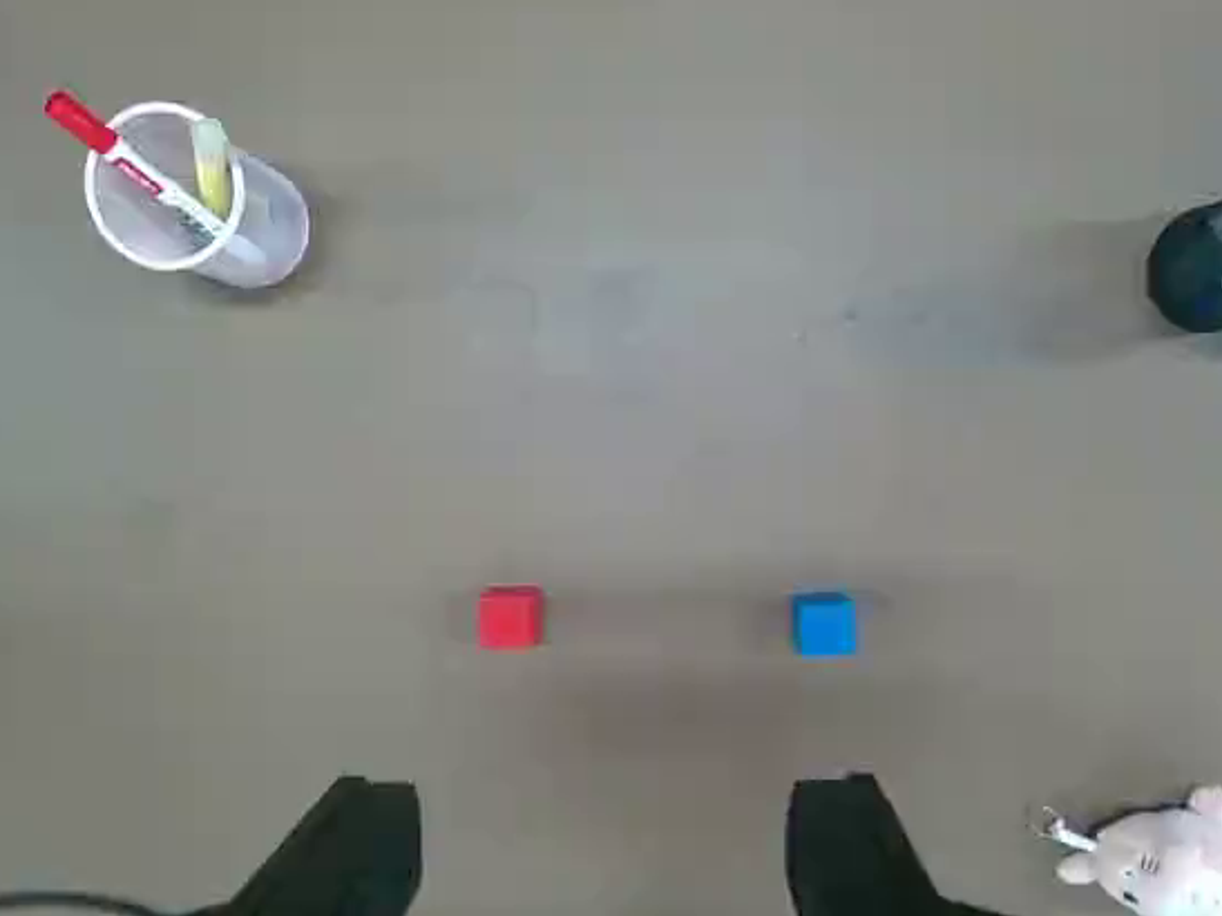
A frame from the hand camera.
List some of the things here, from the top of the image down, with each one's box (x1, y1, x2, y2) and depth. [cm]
1. red and white marker: [45, 89, 226, 244], 45.2 cm
2. white plastic cup: [83, 103, 311, 288], 52.5 cm
3. yellow highlighter: [192, 118, 232, 219], 46.9 cm
4. red cube: [476, 585, 545, 650], 56.8 cm
5. blue cube: [791, 592, 858, 659], 56.2 cm

